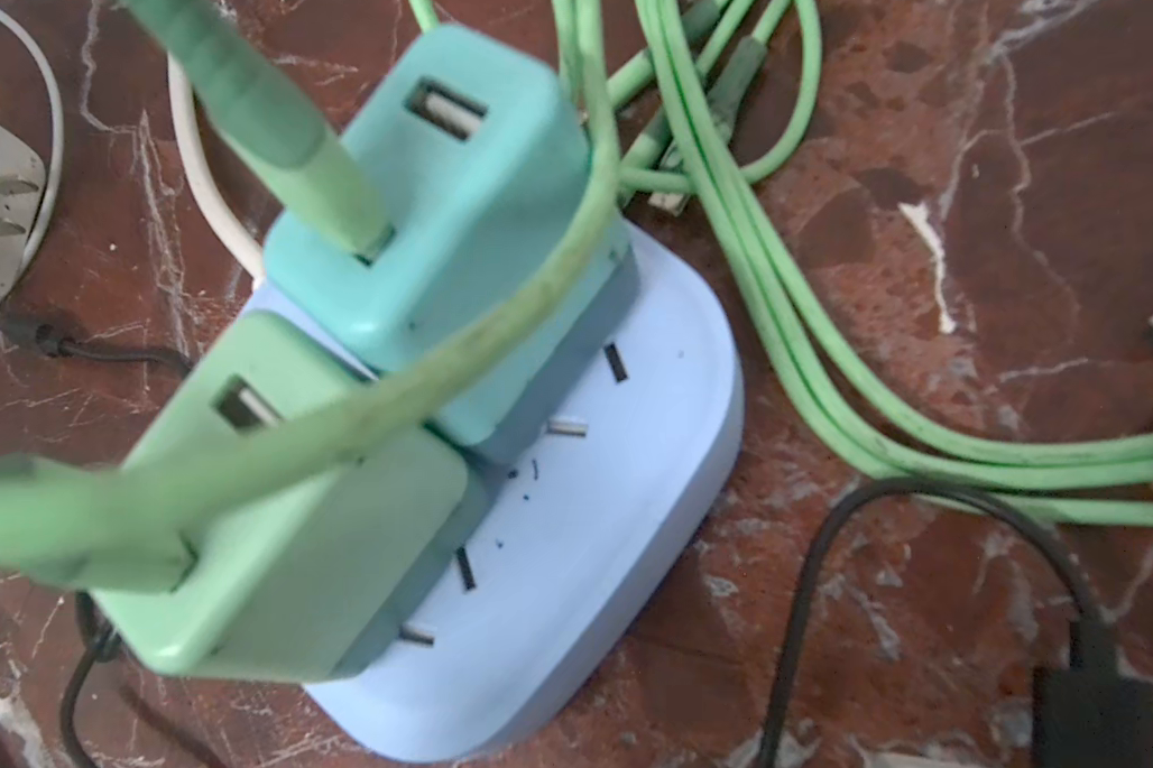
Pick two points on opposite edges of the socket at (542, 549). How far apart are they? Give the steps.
Actual size ~ 9.0 cm
Opposite edges: (396, 760), (717, 299)
Size in the image = sqrt((717 - 396)**2 + (760 - 299)**2) = 562 px
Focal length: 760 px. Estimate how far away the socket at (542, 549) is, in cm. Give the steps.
Distance from the camera = focal length * actual size / size in the image = 760 * 9.0 / 562 = 12.2 cm
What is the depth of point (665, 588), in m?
0.149
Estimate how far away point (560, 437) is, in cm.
13.1
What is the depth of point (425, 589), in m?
0.127
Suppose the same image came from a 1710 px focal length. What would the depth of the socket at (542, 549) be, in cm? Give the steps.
Distance from the camera = focal length * actual size / size in the image = 1710 * 9.0 / 562 = 27.4 cm
